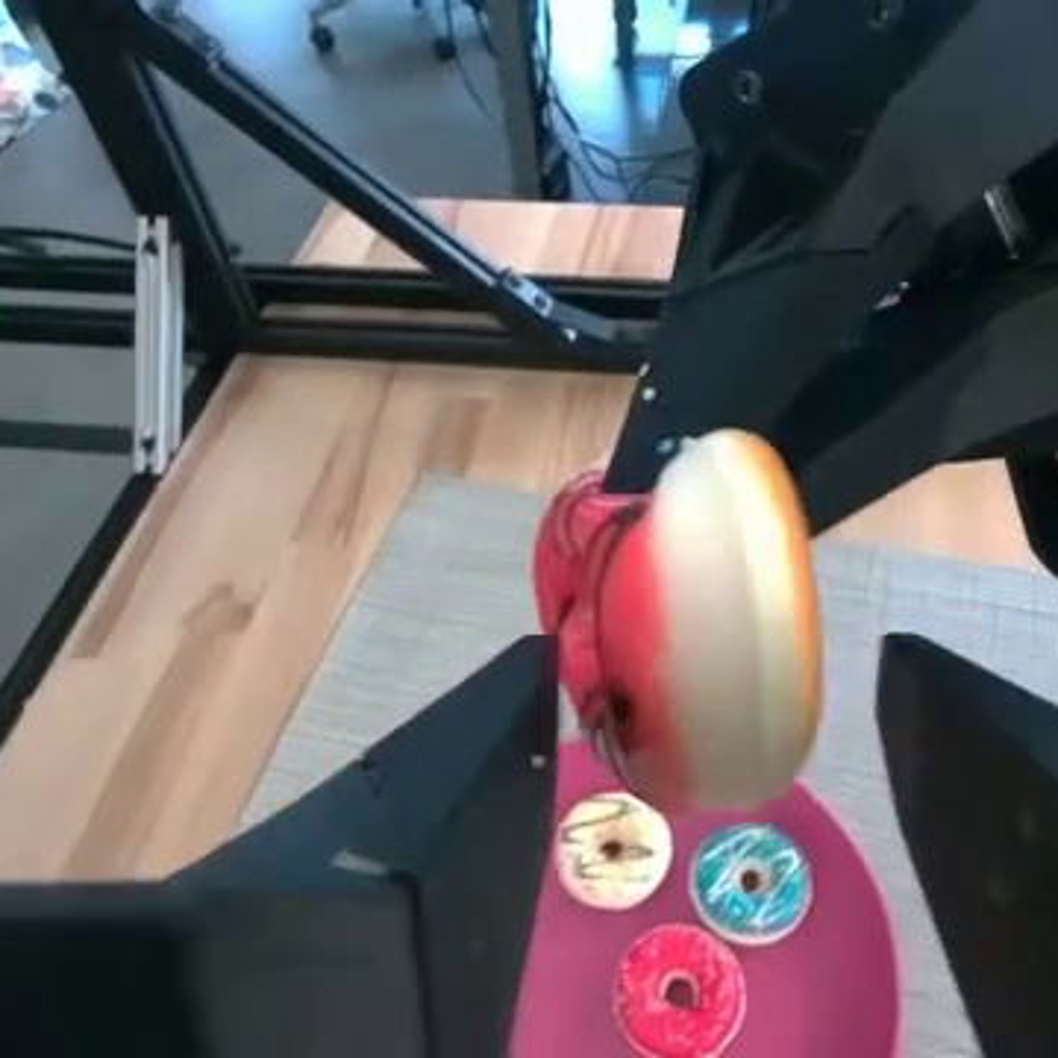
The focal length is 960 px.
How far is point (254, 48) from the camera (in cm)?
286.5
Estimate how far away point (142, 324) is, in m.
0.573
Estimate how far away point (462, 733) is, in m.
0.079
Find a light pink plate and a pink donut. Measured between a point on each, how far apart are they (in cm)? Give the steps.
Light pink plate: at (824, 974), depth ≈ 38.0 cm
Pink donut: at (683, 974), depth ≈ 37.2 cm
Difference in the image plane ≈ 5.7 cm
Depth difference = 38.0 − 37.2 = 0.8 cm
Total distance = √(difference in the image plane² + depth difference²) = √(5.7² + 0.8²) = 5.8 cm
